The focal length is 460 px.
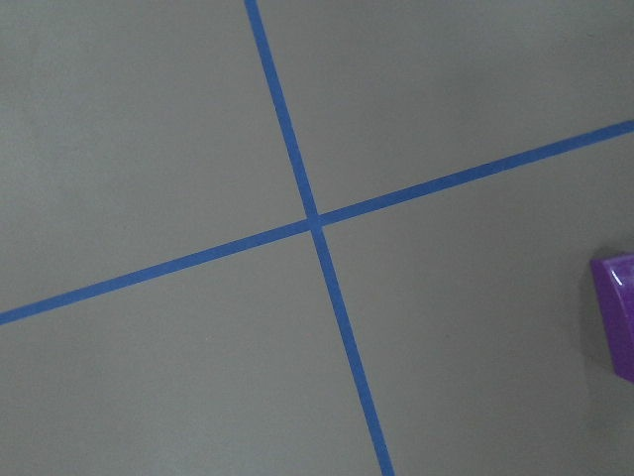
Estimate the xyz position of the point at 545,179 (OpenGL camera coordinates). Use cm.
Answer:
(18.5, 4.9, -37.4)

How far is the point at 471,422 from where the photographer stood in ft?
1.227

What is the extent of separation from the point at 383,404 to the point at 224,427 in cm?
13.5

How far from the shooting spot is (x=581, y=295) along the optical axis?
37.1cm

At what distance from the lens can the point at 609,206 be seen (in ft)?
1.215

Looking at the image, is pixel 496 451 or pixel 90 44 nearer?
pixel 496 451

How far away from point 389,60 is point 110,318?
322 mm

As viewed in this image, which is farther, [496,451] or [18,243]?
[18,243]

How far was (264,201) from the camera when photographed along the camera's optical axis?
0.388m

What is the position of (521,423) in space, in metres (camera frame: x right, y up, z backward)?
(0.165, -0.148, -0.371)

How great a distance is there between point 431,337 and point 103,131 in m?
0.329

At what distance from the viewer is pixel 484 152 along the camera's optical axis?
377 millimetres

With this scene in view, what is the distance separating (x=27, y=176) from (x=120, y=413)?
0.727ft

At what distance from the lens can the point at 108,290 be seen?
396 mm

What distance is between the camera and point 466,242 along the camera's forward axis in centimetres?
37.7

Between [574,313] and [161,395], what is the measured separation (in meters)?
0.347

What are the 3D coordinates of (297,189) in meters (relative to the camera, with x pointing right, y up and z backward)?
(-0.017, 0.043, -0.387)

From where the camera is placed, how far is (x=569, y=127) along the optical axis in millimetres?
373

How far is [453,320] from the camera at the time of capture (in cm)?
37.6

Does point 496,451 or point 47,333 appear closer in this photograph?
point 496,451

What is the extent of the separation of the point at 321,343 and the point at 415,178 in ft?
0.515
